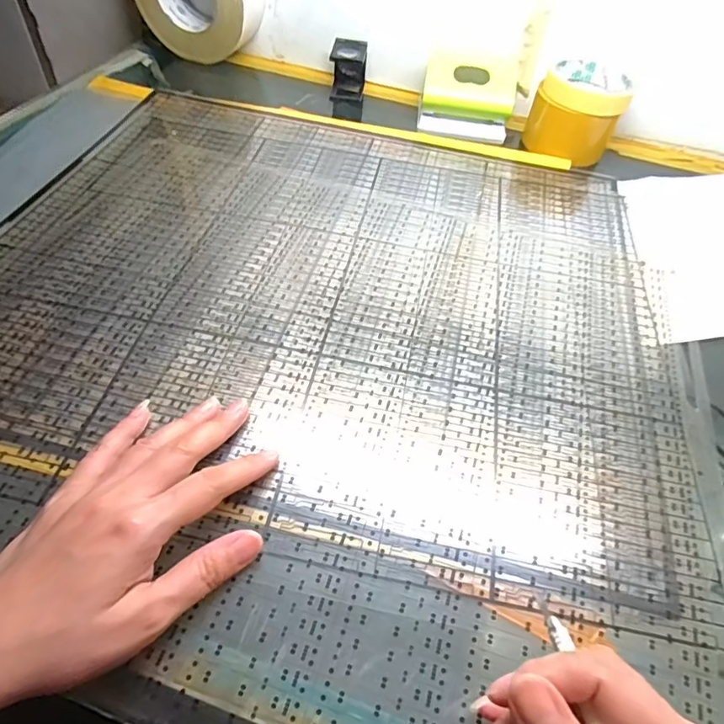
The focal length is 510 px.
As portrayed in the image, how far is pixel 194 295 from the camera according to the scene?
375 mm

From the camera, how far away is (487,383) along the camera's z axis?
0.345 metres

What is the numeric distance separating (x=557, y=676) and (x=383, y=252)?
1.051 ft

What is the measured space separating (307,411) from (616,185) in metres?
0.421

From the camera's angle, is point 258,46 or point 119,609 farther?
point 258,46

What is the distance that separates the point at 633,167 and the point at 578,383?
1.190ft

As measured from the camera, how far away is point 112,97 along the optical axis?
57.9 cm

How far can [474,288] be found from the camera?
0.407 m

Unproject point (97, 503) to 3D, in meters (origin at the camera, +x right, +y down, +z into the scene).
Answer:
(-0.125, 0.067, 0.239)

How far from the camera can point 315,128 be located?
1.816 feet

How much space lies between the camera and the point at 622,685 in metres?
0.181

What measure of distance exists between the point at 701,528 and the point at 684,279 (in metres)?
0.236

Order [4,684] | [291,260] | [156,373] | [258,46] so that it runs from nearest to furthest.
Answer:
1. [4,684]
2. [156,373]
3. [291,260]
4. [258,46]

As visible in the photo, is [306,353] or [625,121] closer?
[306,353]

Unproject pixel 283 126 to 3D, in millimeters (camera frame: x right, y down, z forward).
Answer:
(-85, -255, 552)

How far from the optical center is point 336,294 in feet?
1.277

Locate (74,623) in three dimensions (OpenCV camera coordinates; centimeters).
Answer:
(-11.7, 10.7, 20.7)

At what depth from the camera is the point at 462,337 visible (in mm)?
372

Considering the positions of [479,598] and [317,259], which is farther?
[317,259]

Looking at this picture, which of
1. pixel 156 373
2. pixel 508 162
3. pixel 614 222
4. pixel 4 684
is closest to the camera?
pixel 4 684

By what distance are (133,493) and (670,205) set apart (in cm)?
54.8

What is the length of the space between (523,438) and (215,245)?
10.97 inches

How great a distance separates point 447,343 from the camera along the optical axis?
366 millimetres
